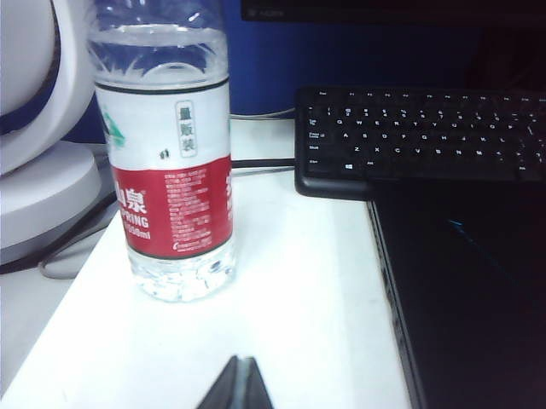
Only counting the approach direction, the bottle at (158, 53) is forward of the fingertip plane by 0.107 metres.
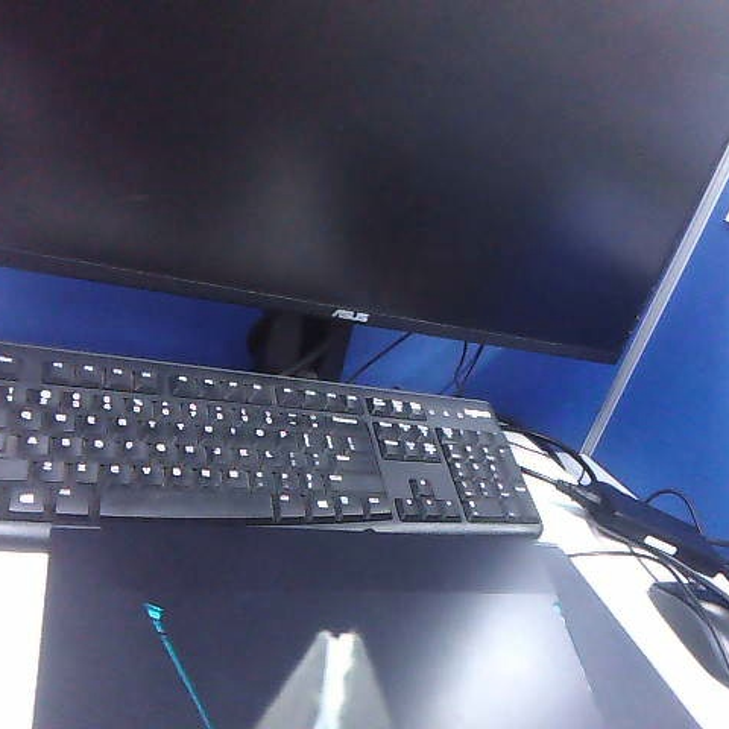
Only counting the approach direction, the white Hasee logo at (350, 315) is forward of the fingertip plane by 0.420 metres.
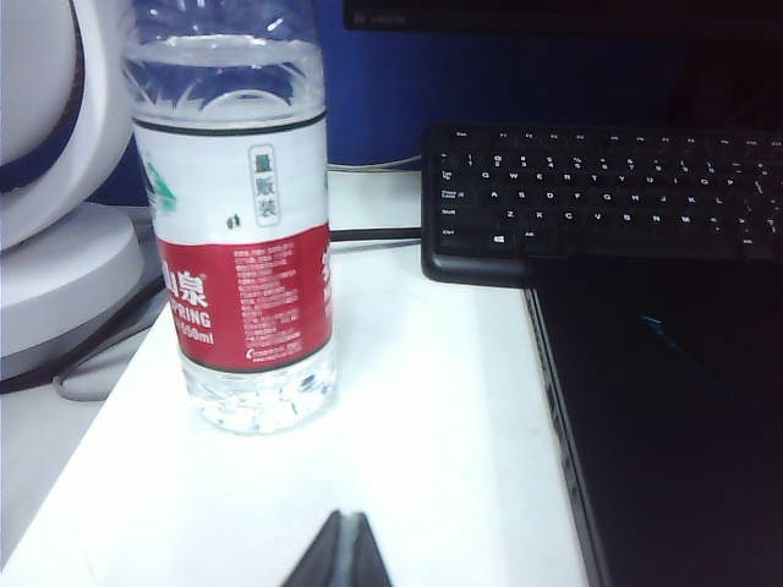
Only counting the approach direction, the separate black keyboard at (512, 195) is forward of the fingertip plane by 0.295 metres.
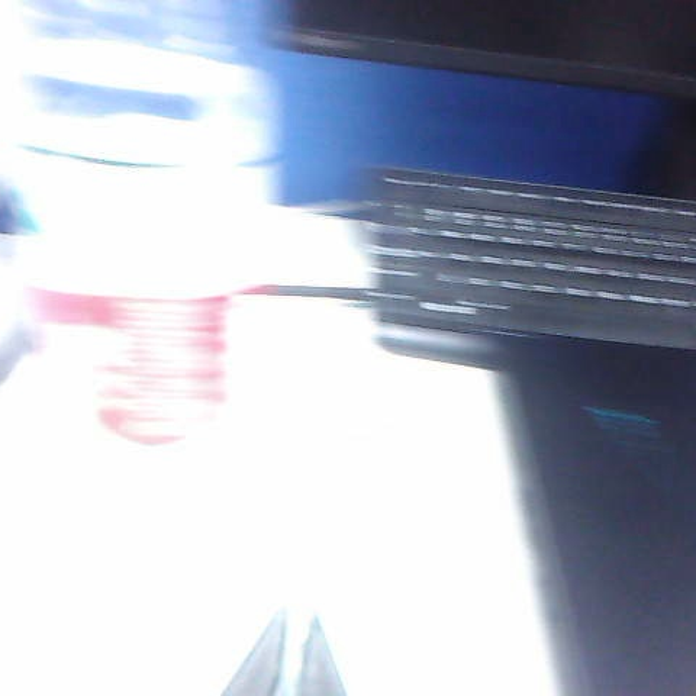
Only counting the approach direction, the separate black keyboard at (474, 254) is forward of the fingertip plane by 0.298 metres.
